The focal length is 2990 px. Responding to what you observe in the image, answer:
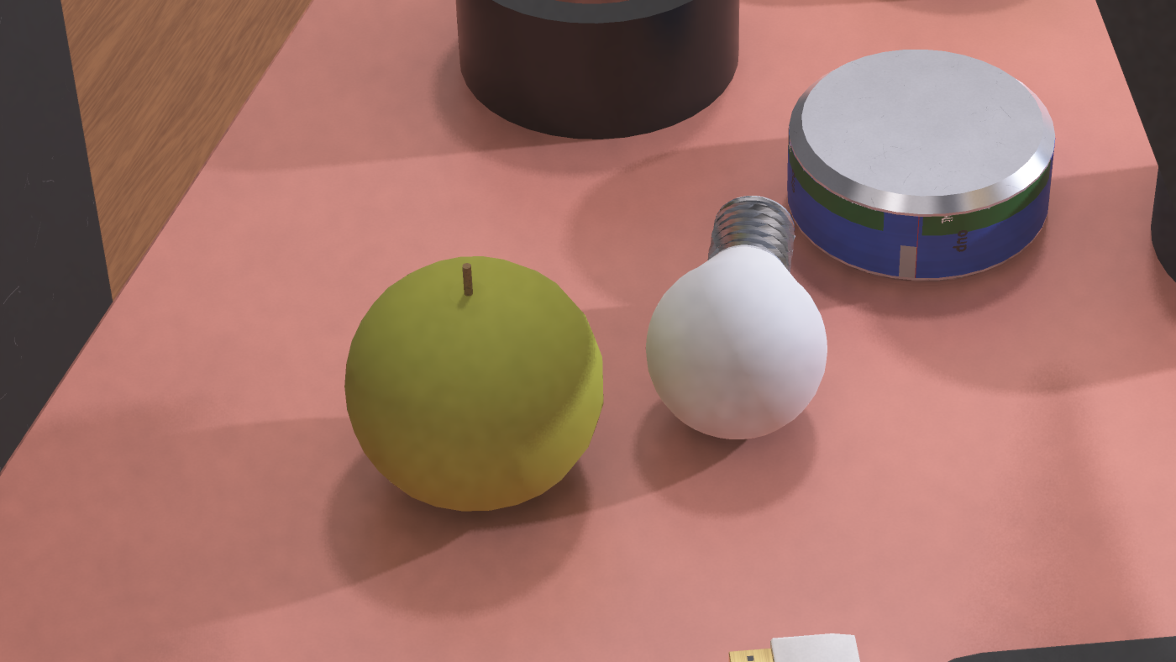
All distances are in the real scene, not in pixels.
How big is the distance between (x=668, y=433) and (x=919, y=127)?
0.136 meters

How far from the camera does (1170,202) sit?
3.075 ft

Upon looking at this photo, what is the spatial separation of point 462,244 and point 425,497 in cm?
13.7

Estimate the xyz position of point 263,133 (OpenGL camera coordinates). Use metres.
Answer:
(-0.110, 0.067, -1.018)

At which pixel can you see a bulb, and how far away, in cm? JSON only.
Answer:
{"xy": [739, 330], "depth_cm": 86.3}

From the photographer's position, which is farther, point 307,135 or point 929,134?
point 307,135

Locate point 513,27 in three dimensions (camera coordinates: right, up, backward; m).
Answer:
(-0.025, 0.101, -0.991)

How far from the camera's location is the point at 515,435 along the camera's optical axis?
2.746 ft

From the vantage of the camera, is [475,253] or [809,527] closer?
[809,527]

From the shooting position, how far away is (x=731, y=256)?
2.923ft

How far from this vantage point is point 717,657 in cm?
83.4

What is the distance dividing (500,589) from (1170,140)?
227mm

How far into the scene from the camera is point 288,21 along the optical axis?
2574 millimetres

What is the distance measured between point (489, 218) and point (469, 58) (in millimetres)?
71

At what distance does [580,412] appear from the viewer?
85.0 centimetres

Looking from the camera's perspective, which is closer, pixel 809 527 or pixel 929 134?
pixel 809 527

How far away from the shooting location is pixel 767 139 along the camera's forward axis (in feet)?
3.310

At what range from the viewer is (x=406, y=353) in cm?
83.8
